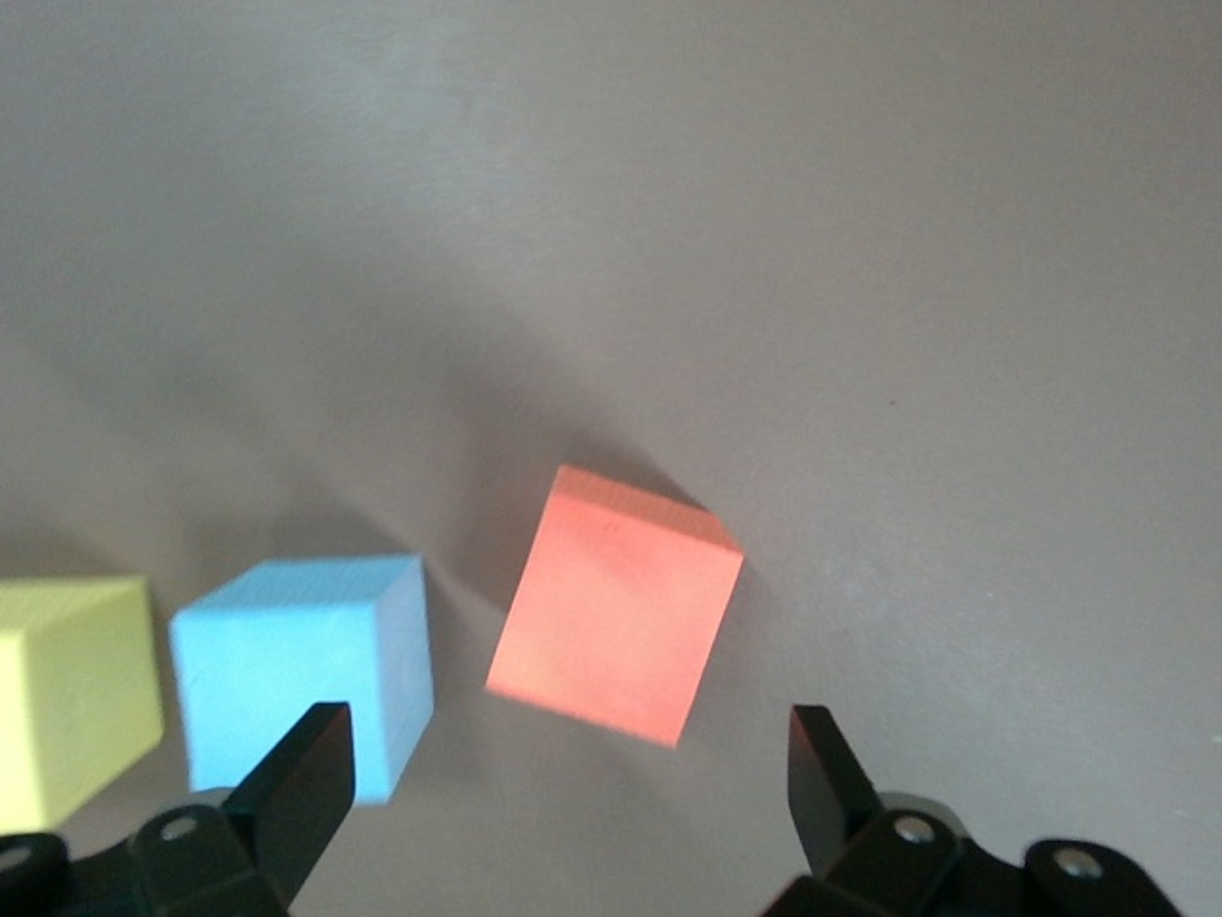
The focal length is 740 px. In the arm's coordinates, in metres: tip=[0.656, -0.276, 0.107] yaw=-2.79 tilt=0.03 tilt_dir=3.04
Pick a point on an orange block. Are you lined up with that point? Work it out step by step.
Orange block: pixel (615, 604)
Where the gripper would land: (577, 661)
Error right in the image ≈ 0.011 m
Error up in the image ≈ 0.016 m
Image right, in the arm's axes = (cos(yaw), sin(yaw)) = (cos(-2.79), sin(-2.79)) = (-0.939, -0.344)
Image up, in the arm's axes = (-sin(yaw), cos(yaw)) = (0.344, -0.939)
Move = error right × image right + error up × image up = 0.011 × (-0.939, -0.344) + 0.016 × (0.344, -0.939) = (-0.005, -0.019) m
New position = tip + move = (0.656, -0.276) + (-0.005, -0.019) = (0.651, -0.295) m
Length of the move = √((-0.005)² + (-0.019)²) = 0.01965 m
Lined up (within 0.02 m)? 0.01965 < 0.02, so yes
